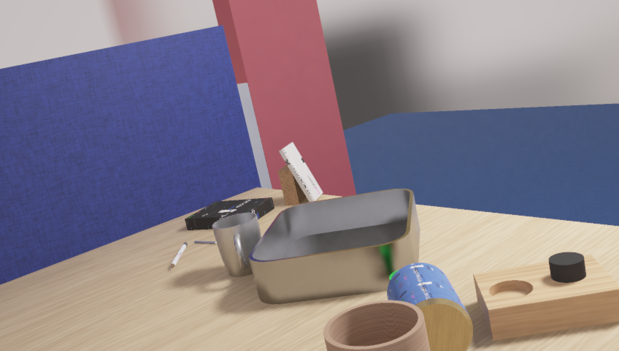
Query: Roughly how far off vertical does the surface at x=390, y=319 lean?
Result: ~0°
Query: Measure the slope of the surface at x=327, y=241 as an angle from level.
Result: ~0°
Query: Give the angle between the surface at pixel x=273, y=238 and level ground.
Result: ~90°
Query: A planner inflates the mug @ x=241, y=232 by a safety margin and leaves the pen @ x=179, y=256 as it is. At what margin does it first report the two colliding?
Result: ~0.126 meters
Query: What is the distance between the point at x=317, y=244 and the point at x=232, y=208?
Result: ~0.339 meters
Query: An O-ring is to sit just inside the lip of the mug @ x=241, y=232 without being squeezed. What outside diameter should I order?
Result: ~0.069 meters
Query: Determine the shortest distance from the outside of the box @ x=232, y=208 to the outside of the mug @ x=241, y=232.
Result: ~0.212 meters
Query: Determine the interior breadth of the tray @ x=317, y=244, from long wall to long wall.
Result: ~0.221 meters
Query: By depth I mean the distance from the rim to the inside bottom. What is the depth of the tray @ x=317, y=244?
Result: ~0.058 meters
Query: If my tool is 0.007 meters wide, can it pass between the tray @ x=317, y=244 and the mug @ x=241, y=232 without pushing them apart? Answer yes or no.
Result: Yes
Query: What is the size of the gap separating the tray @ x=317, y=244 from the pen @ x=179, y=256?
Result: ~0.204 meters
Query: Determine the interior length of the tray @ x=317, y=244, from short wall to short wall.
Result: ~0.264 meters
